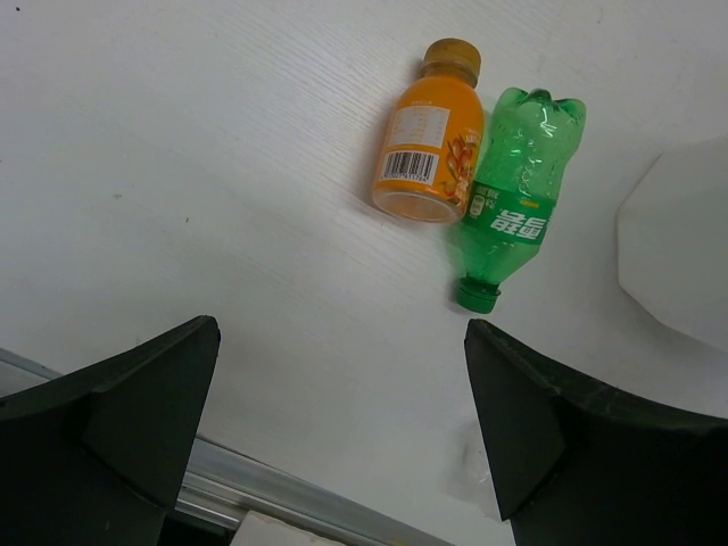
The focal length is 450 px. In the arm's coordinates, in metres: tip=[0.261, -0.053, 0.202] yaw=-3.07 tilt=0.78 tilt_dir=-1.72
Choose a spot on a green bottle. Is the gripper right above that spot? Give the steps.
Green bottle: at (535, 133)
Spot straight below the gripper: (294, 267)
Offset right in the image: about 0.152 m
Offset up in the image: about 0.091 m
Image right, in the arm's axes = (cos(yaw), sin(yaw)) = (cos(-3.07), sin(-3.07)) = (-0.997, -0.072)
Image up, in the arm's axes = (-sin(yaw), cos(yaw)) = (0.072, -0.997)
Move = offset right * image right + offset up * image up = 0.152 * (-0.997, -0.072) + 0.091 * (0.072, -0.997) = (-0.145, -0.102) m
New position = tip + move = (0.261, -0.053) + (-0.145, -0.102) = (0.116, -0.155) m
Length of the move = sqrt((-0.145)^2 + (-0.102)^2) = 0.177 m
Lined up (within 0.02 m)? 0.177 >= 0.02, so no
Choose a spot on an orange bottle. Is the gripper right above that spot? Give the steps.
Orange bottle: at (425, 170)
Spot straight below the gripper: (294, 267)
Offset right in the image: about 0.074 m
Offset up in the image: about 0.065 m
Image right, in the arm's axes = (cos(yaw), sin(yaw)) = (cos(-3.07), sin(-3.07)) = (-0.997, -0.072)
Image up, in the arm's axes = (-sin(yaw), cos(yaw)) = (0.072, -0.997)
Move = offset right * image right + offset up * image up = 0.074 * (-0.997, -0.072) + 0.065 * (0.072, -0.997) = (-0.069, -0.070) m
New position = tip + move = (0.261, -0.053) + (-0.069, -0.070) = (0.192, -0.123) m
Length of the move = sqrt((-0.069)^2 + (-0.070)^2) = 0.098 m
Lined up (within 0.02 m)? 0.098 >= 0.02, so no
